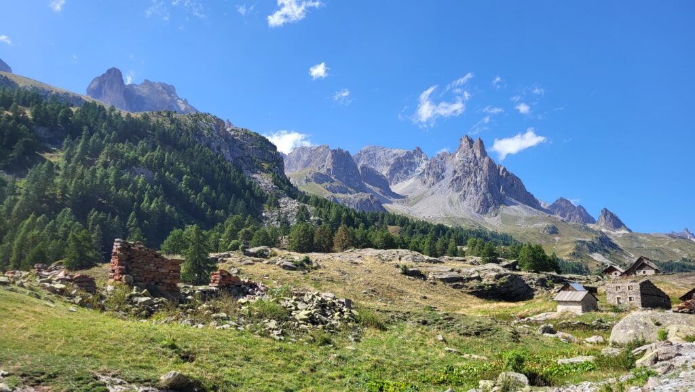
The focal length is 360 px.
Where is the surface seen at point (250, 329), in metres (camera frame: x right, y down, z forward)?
(-4.60, 6.33, 17.30)

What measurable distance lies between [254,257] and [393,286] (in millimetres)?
26383

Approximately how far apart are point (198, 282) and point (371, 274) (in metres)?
28.7

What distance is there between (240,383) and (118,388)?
3.44 m

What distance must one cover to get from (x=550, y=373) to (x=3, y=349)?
17069mm

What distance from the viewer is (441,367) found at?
52.2 ft

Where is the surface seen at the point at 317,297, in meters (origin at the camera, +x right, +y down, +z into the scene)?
(-2.03, 6.85, 24.45)

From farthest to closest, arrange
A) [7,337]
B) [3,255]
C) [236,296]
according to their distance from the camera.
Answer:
1. [3,255]
2. [236,296]
3. [7,337]

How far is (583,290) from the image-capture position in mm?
45750

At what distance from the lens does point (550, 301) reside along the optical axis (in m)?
55.2

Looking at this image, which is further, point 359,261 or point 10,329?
point 359,261

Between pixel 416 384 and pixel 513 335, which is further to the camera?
pixel 513 335

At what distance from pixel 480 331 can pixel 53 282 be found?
1007 inches

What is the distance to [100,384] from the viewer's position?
960cm

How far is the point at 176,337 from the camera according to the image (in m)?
13.8

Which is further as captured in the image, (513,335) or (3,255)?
(3,255)

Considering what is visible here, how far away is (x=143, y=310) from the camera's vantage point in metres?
18.0

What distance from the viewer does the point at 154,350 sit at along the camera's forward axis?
1248 centimetres

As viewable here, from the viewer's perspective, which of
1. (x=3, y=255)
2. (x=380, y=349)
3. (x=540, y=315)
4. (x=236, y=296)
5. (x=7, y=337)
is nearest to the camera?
(x=7, y=337)

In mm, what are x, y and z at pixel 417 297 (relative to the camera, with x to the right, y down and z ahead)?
(10001, 14538, 52250)

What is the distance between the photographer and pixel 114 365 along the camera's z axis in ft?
35.9

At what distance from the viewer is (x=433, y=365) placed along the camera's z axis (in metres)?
16.1

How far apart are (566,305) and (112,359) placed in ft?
162
